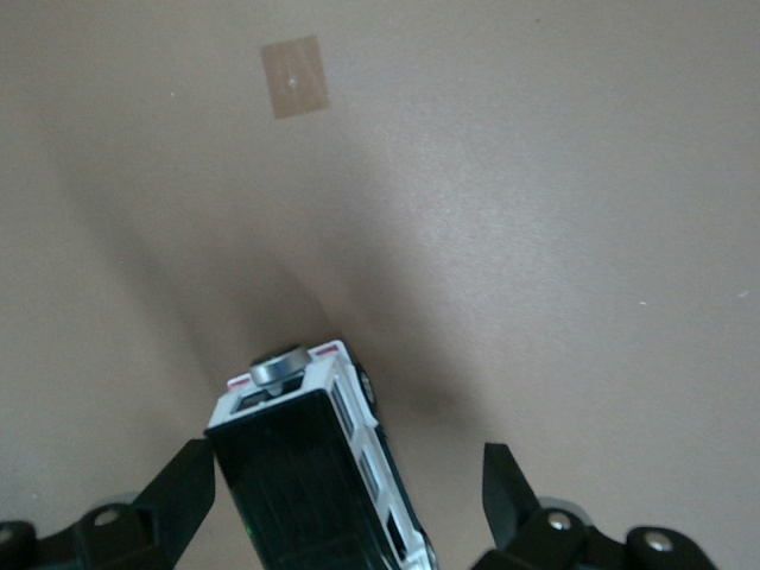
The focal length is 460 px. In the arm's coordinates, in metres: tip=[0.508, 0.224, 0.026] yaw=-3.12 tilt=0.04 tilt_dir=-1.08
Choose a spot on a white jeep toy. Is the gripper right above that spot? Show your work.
White jeep toy: at (311, 475)
Spot straight below the gripper: (352, 454)
Gap right in the picture ≈ -0.011 m
Gap up in the picture ≈ 0.005 m, after correcting for the viewing angle (in raw pixels, the point is below the landing spot)
Picture right, in the arm's axes = (cos(yaw), sin(yaw)) = (cos(-3.12), sin(-3.12)) = (-1.000, -0.022)
Picture up, in the arm's axes = (-sin(yaw), cos(yaw)) = (0.022, -1.000)
Move = gap right * picture right + gap up * picture up = -0.011 * (-1.000, -0.022) + 0.005 * (0.022, -1.000) = (0.011, -0.005) m
New position = tip + move = (0.508, 0.224) + (0.011, -0.005) = (0.519, 0.219) m
Length of the move = sqrt(0.011^2 + (-0.005)^2) = 0.012 m
Lined up (within 0.02 m)? 0.012 < 0.02, so yes
